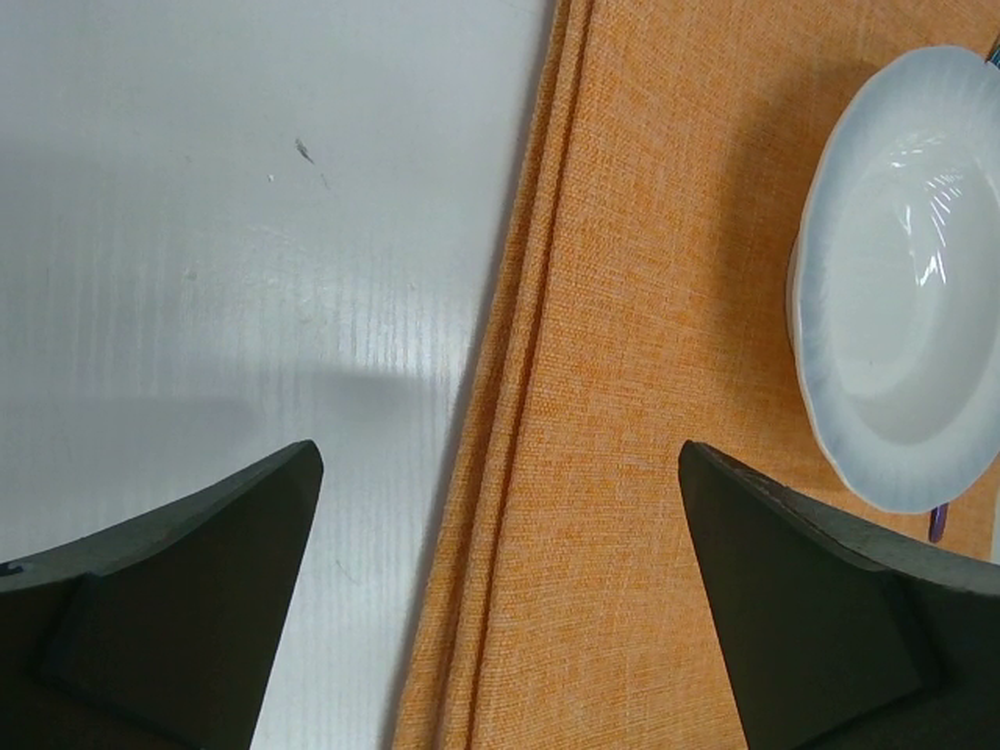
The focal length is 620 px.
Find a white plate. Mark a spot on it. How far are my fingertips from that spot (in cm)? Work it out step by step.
Where the fingertips would meet: pixel (498, 455), depth ≈ 14.9 cm
White plate: pixel (894, 285), depth ≈ 29.1 cm
Ahead = object depth − fingertip depth = 29.1 − 14.9 = 14.2 cm
Right of the fingertips ≈ 18.8 cm
Down from the fingertips ≈ -6.5 cm
Distance = √(ahead² + right² + down²) = √(14.2² + 18.8² + (-6.5)²) = 24.4 cm
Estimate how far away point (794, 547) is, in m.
0.091
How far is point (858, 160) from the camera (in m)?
0.244
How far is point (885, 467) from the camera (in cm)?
28.5
